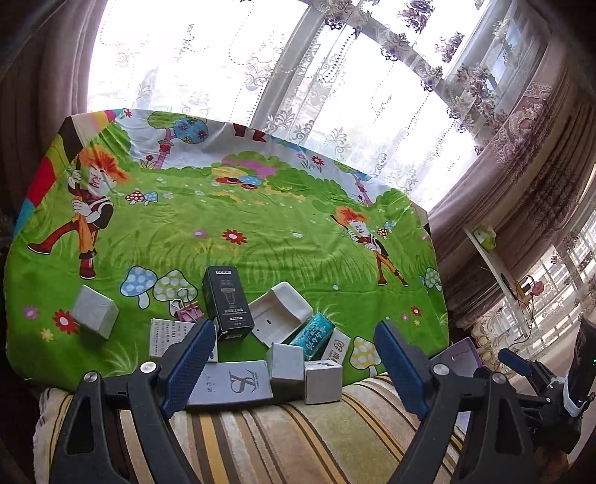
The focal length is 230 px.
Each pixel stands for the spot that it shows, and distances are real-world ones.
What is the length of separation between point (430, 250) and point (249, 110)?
0.67 metres

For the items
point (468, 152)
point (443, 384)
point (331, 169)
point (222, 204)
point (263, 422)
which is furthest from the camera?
point (468, 152)

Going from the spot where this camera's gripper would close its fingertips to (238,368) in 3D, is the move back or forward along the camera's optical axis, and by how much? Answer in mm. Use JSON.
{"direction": "forward", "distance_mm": 72}

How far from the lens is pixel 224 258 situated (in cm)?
33.2

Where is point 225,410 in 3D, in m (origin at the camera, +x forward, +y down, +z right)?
(0.179, 0.147, -0.065)

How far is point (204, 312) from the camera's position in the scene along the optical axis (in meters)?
0.26

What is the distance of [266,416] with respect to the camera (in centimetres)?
17.8

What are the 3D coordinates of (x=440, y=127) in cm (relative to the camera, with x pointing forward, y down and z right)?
(69.5, -54.2, 61.1)

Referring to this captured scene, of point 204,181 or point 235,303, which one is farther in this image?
point 204,181

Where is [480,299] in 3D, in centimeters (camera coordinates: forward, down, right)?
(105.3, 26.2, 115.3)

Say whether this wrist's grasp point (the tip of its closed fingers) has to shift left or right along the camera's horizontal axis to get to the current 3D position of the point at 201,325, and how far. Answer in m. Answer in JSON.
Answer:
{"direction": "left", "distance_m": 0.044}

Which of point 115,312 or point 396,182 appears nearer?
point 115,312

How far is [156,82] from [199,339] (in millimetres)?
699

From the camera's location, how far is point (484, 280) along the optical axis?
125.6cm

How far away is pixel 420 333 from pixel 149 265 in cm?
49.8

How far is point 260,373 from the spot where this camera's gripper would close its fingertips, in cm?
11.8

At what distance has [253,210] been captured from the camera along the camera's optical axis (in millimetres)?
439

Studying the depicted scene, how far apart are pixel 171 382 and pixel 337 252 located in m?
0.42

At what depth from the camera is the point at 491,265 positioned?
792mm

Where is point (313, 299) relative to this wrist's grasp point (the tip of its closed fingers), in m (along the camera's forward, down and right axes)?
(0.222, 0.031, 0.031)

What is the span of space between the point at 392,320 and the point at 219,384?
332 mm

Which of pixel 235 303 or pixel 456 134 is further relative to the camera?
pixel 456 134

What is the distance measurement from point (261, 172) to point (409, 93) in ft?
2.00

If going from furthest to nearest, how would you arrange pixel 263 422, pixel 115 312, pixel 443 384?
pixel 115 312 → pixel 263 422 → pixel 443 384

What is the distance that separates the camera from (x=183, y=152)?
1.545ft

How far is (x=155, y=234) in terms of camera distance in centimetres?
29.8

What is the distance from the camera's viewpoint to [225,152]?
0.54m
